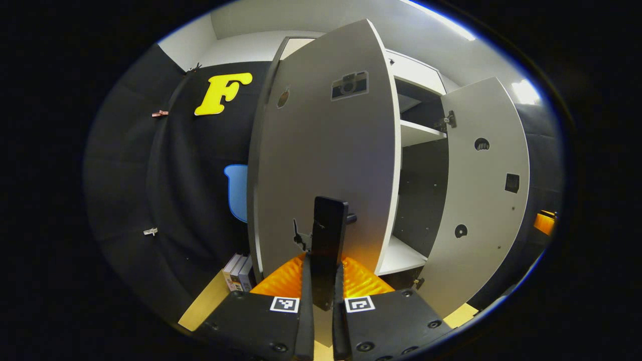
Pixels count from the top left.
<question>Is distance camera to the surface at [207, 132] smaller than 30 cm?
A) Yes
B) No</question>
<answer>B</answer>
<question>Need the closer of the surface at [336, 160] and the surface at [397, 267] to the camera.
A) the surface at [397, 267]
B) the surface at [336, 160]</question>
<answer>B</answer>
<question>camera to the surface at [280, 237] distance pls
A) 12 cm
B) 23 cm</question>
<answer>B</answer>
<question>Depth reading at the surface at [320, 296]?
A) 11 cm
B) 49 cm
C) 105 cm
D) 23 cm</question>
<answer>A</answer>
